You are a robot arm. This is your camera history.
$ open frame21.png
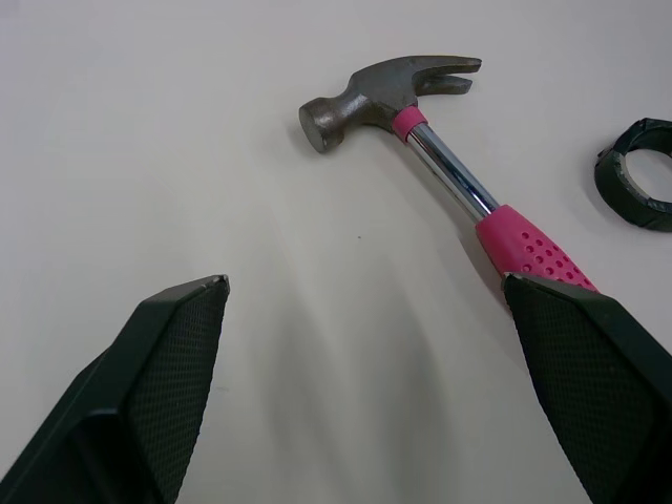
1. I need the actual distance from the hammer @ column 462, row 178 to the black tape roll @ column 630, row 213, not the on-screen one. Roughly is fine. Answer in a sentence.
They're about 6 cm apart.
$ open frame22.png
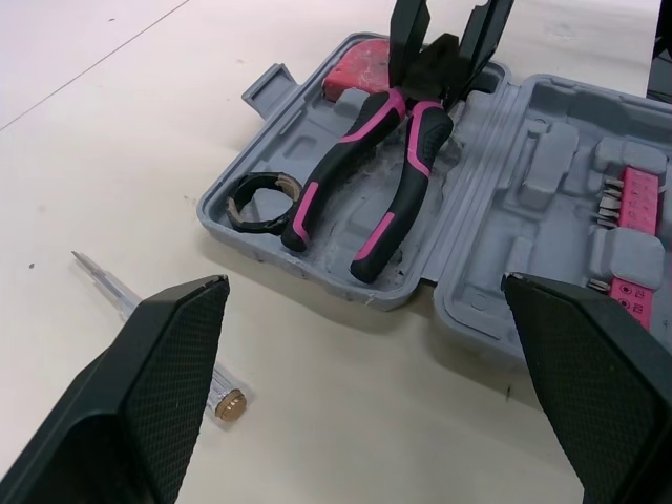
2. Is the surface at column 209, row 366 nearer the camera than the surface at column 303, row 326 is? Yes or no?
Yes
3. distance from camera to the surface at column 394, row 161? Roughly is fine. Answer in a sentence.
It's 24 cm away.
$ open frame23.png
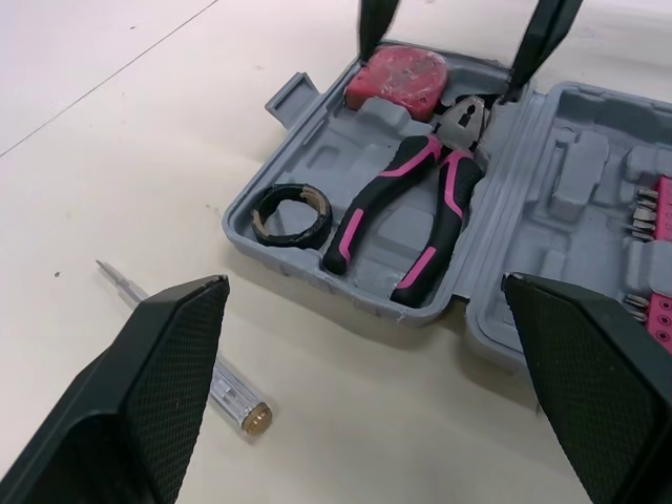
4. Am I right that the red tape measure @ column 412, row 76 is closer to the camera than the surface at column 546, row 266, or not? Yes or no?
No
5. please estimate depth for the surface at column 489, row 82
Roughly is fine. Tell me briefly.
About 28 cm from the camera.
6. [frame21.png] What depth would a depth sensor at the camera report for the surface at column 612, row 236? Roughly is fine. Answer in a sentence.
Its depth is about 14 cm.
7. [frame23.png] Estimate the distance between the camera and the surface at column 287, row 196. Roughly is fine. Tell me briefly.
About 23 cm from the camera.
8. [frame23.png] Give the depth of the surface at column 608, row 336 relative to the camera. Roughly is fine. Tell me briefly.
About 7 cm.
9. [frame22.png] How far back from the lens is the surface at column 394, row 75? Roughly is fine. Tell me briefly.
Estimated at 23 cm.
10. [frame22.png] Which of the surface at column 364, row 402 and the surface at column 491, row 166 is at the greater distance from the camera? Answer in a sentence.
That would be the surface at column 491, row 166.
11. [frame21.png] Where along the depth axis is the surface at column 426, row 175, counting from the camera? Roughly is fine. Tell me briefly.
16 cm.
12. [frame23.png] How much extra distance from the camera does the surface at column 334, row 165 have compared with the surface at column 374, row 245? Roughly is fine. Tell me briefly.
Roughly 3 cm.
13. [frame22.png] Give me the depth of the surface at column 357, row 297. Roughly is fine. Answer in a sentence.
Its depth is about 18 cm.
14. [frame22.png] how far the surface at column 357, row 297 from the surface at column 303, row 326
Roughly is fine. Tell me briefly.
approx 3 cm
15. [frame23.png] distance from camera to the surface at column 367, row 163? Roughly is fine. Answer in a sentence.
The camera is 24 cm from the surface at column 367, row 163.
